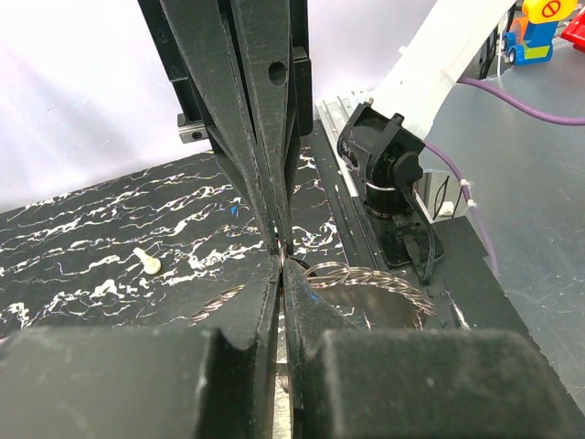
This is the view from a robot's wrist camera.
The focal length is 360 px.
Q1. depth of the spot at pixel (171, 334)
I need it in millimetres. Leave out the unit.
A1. 35

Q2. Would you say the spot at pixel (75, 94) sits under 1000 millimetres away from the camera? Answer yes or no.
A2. Yes

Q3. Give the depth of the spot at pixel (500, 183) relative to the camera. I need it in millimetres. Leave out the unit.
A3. 481

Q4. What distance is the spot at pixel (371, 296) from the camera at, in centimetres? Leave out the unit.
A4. 41.8

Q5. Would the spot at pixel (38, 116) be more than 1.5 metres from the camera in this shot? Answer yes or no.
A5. No

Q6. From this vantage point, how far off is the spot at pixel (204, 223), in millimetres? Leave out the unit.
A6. 559

